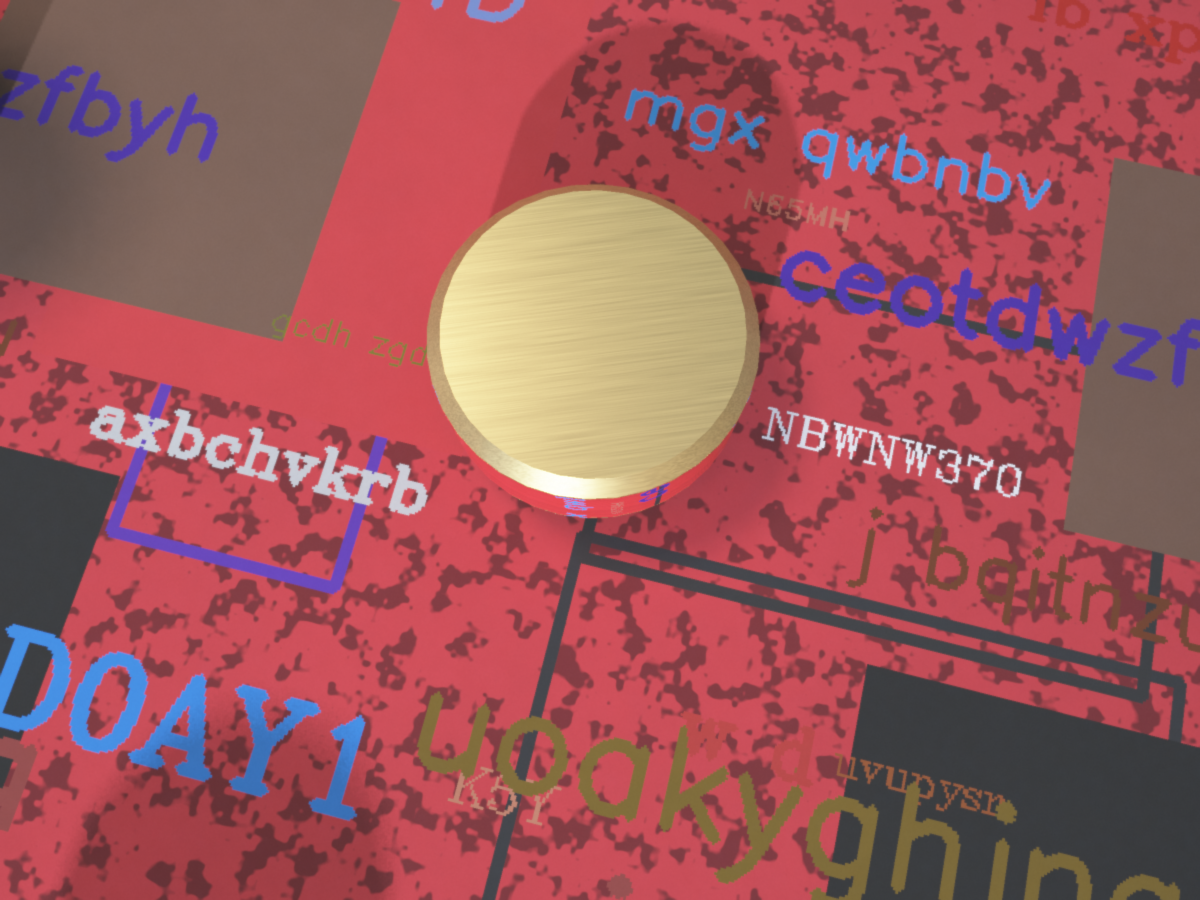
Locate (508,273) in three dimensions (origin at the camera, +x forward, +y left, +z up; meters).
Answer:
(0.250, 0.023, 0.045)

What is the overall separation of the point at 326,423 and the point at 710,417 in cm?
11.0

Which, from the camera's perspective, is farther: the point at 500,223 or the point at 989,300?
the point at 989,300

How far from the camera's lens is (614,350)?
0.245 m

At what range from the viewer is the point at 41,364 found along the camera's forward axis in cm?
28.1

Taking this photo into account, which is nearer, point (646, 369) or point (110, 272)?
point (646, 369)

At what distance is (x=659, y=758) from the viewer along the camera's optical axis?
0.835ft

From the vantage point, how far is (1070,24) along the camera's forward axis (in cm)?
30.8

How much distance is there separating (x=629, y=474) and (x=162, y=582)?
0.132 meters

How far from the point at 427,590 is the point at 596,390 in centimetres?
7.3

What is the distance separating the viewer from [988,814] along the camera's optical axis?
0.251m

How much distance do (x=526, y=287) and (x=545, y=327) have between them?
0.012 meters

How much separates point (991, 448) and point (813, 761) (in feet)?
0.327

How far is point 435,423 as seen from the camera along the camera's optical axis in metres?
0.276

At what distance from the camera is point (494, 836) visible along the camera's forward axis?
250 mm

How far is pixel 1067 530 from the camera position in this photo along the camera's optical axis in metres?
0.269

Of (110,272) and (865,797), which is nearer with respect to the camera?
(865,797)

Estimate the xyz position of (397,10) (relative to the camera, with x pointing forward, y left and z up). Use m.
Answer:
(0.309, 0.064, 0.139)

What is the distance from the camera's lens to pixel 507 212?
0.255 m

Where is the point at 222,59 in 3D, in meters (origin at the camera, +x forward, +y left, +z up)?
(0.305, 0.117, 0.121)
